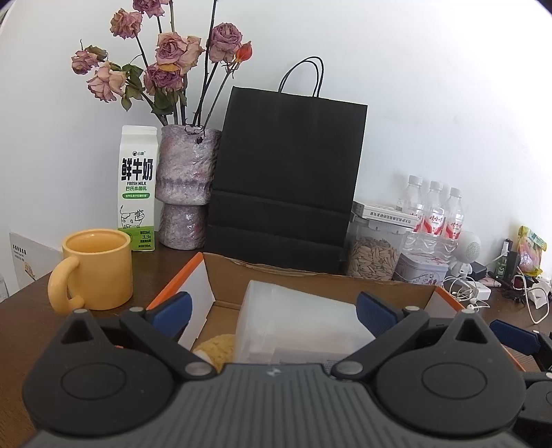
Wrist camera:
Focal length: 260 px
depth to the cardboard box at [207, 286]: 304 millimetres
measured depth of the spot at pixel [391, 336]: 73 millimetres
the spot at pixel [354, 155] depth (from camera): 419 millimetres
the frosted plastic tub at [297, 327] vs the yellow mug at [97, 269] closest: the frosted plastic tub
the spot at pixel [285, 91] depth from viewpoint: 493 millimetres
the spot at pixel [220, 292] observed depth: 318 millimetres
Distance (the yellow mug at [97, 269], the cardboard box at [207, 286]): 137 millimetres
